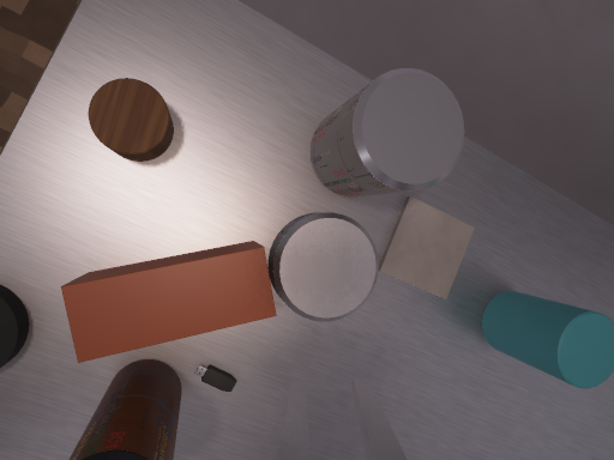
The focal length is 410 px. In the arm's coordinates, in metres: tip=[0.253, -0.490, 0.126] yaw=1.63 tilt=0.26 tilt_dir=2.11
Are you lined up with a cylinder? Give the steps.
Cylinder: at (131, 119)
Going straight down, the gripper lands at: (274, 308)
Offset right in the picture ≈ -0.090 m
Offset up in the picture ≈ 0.128 m
Picture right, in the arm's axes = (cos(yaw), sin(yaw)) = (cos(1.63), sin(1.63)) = (-0.059, 0.998)
Picture up, in the arm's axes = (-sin(yaw), cos(yaw)) = (-0.998, -0.059)
Move = offset right · picture right + offset up · picture up = -0.090 · (-0.059, 0.998) + 0.128 · (-0.998, -0.059) = (-0.122, -0.097) m
Goal = tip + move = (0.253, -0.490) + (-0.122, -0.097) = (0.131, -0.587) m
Length of the move = √((-0.122)² + (-0.097)²) = 0.156 m
Lined up (within 0.02 m)? 0.156 ≥ 0.02, so no
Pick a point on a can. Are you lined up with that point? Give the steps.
Can: at (323, 266)
Going straight down, the gripper lands at: (274, 308)
Offset right in the picture ≈ 0.042 m
Offset up in the picture ≈ 0.024 m
Picture right, in the arm's axes = (cos(yaw), sin(yaw)) = (cos(1.63), sin(1.63)) = (-0.059, 0.998)
Picture up, in the arm's axes = (-sin(yaw), cos(yaw)) = (-0.998, -0.059)
Move = offset right · picture right + offset up · picture up = 0.042 · (-0.059, 0.998) + 0.024 · (-0.998, -0.059) = (-0.026, 0.041) m
Goal = tip + move = (0.253, -0.490) + (-0.026, 0.041) = (0.227, -0.449) m
Length of the move = √((-0.026)² + 0.041²) = 0.049 m
Lined up (within 0.02 m)? 0.049 ≥ 0.02, so no
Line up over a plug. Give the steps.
Plug: at (216, 377)
Going straight down, the gripper lands at: (274, 308)
Offset right in the picture ≈ -0.038 m
Offset up in the picture ≈ -0.065 m
Picture right, in the arm's axes = (cos(yaw), sin(yaw)) = (cos(1.63), sin(1.63)) = (-0.059, 0.998)
Picture up, in the arm's axes = (-sin(yaw), cos(yaw)) = (-0.998, -0.059)
Move = offset right · picture right + offset up · picture up = -0.038 · (-0.059, 0.998) + (-0.065) · (-0.998, -0.059) = (0.067, -0.034) m
Goal = tip + move = (0.253, -0.490) + (0.067, -0.034) = (0.320, -0.524) m
Length of the move = √(0.067² + (-0.034)²) = 0.075 m
Lined up already (within 0.02 m)? 0.075 ≥ 0.02, so no
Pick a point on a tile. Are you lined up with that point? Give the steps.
Tile: at (426, 248)
Going straight down, the gripper lands at: (274, 308)
Offset right in the picture ≈ 0.146 m
Offset up in the picture ≈ 0.031 m
Picture right, in the arm's axes = (cos(yaw), sin(yaw)) = (cos(1.63), sin(1.63)) = (-0.059, 0.998)
Picture up, in the arm's axes = (-sin(yaw), cos(yaw)) = (-0.998, -0.059)
Move = offset right · picture right + offset up · picture up = 0.146 · (-0.059, 0.998) + 0.031 · (-0.998, -0.059) = (-0.040, 0.144) m
Goal = tip + move = (0.253, -0.490) + (-0.040, 0.144) = (0.213, -0.346) m
Length of the move = √((-0.040)² + 0.144²) = 0.149 m
Lined up (within 0.02 m)? 0.149 ≥ 0.02, so no
